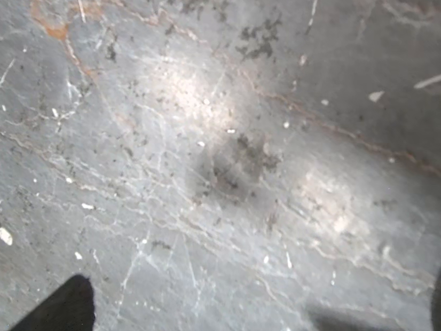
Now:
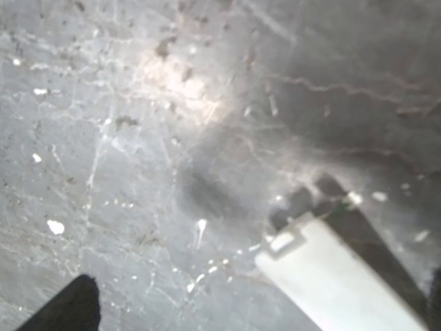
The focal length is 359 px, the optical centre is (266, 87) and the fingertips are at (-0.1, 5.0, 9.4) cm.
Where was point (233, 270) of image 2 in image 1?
out of view
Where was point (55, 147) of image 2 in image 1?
[96, 251]
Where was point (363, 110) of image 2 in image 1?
[365, 280]
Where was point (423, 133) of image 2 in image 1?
[415, 307]
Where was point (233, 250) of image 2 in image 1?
out of view
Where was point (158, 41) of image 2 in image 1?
[194, 192]
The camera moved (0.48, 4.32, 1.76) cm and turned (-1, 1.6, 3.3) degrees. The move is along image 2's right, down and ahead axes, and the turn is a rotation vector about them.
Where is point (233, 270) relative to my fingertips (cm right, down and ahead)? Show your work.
Match in image 1: out of view, so can't triangulate
Estimated depth ≈ 11.6 cm
Right of the camera ≈ -1.1 cm
Down from the camera ≈ 5.5 cm
Offset = (right, down, depth) − fingertips = (-1.1, 5.5, 11.6) − (-0.1, 5.0, 9.4) = (-1.0, 0.5, 2.2) cm
Between the fingers? no
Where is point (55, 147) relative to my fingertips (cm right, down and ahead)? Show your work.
Match in image 1: (96, 251)
Lens distortion: small
Without the rotation = (96, 251) rotated by (1, -1.6, -3.3) degrees = (95, 255)
Disparity in y = 255 − 147 = 108 px
Pixels from centre = 255 − 87 = 168 px
Depth = (focal length × move down − pixels from centre × move ahead) ÷ disparity = (359 × 4.32 − 168 × 1.76) ÷ 108 = (1550.88 − 295.68) ÷ 108 = 1255.2 ÷ 108 = 11.6 cm
Right of the camera = (x − centre x) × depth ÷ focal length = (55 − 266) × 11.6 ÷ 359 = -6.8 cm
Down from the camera = (y − centre y) × depth ÷ focal length = (147 − 87) × 11.6 ÷ 359 = 1.9 cm
Offset = (right, down, depth) − fingertips = (-6.8, 1.9, 11.6) − (-0.1, 5.0, 9.4) = (-6.7, -3.1, 2.2) cm
Between the fingers? no
